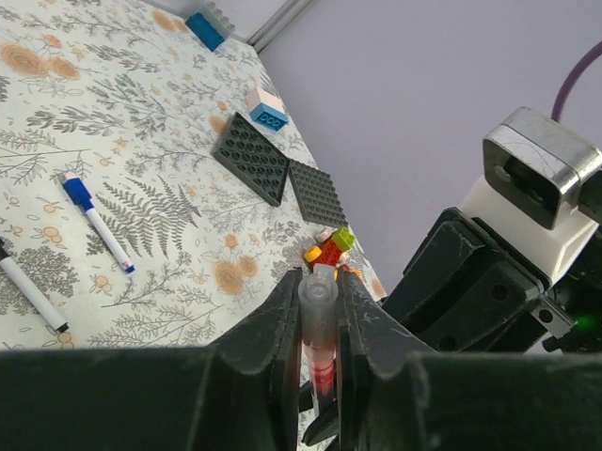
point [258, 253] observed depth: 56.3 cm
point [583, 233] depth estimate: 17.2 cm
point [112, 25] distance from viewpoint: 57.1 cm
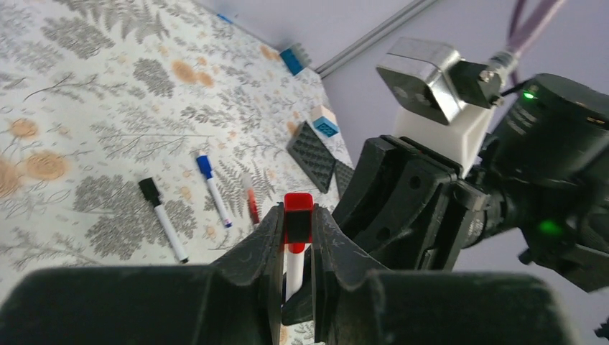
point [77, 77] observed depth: 33.6 cm
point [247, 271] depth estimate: 7.2 cm
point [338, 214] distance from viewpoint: 19.7 cm
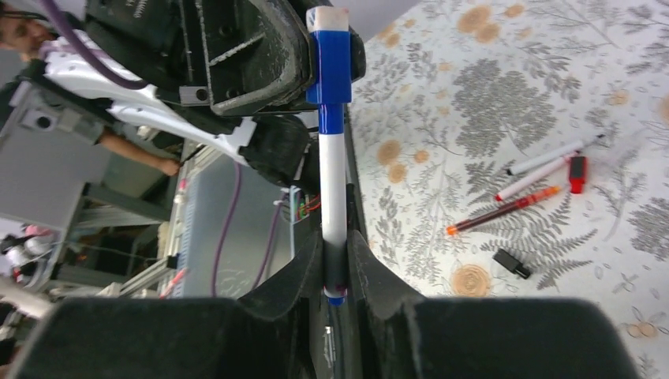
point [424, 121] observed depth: 46.3 cm
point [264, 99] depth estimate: 13.7 cm
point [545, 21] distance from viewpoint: 40.0 cm
